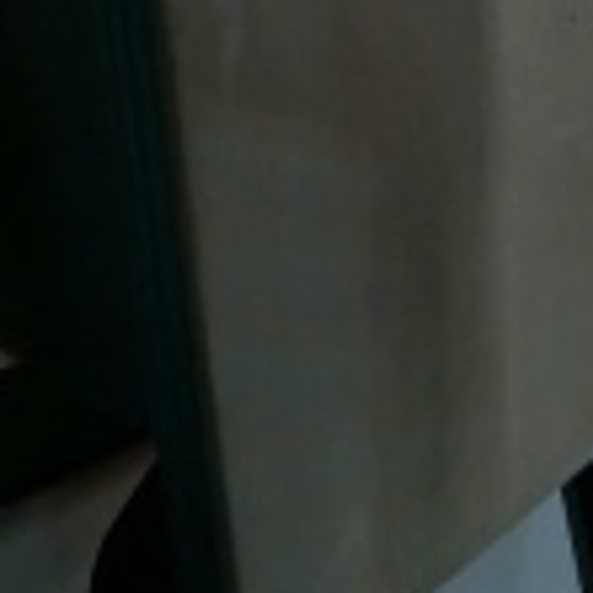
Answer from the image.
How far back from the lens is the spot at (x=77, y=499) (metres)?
0.146m
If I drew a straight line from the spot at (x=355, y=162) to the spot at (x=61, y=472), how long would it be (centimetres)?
10.1cm
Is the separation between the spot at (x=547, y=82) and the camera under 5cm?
nope
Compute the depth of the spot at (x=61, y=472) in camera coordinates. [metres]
0.148m
